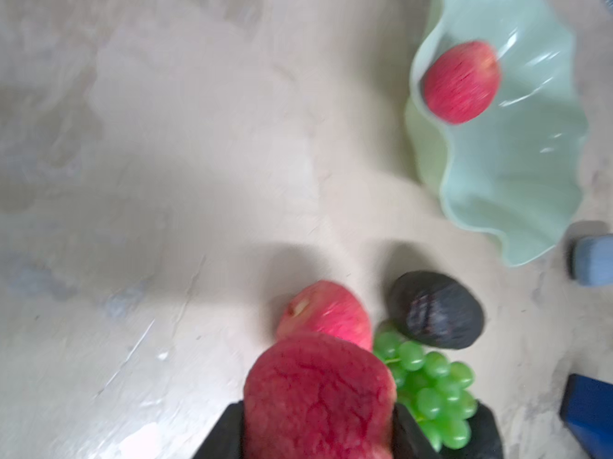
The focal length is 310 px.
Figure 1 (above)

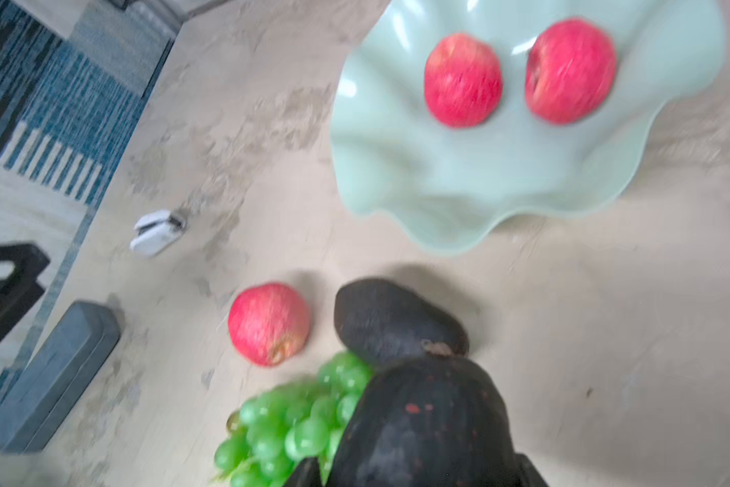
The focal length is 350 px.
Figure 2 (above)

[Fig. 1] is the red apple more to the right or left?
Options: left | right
right
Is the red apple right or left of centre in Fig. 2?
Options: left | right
right
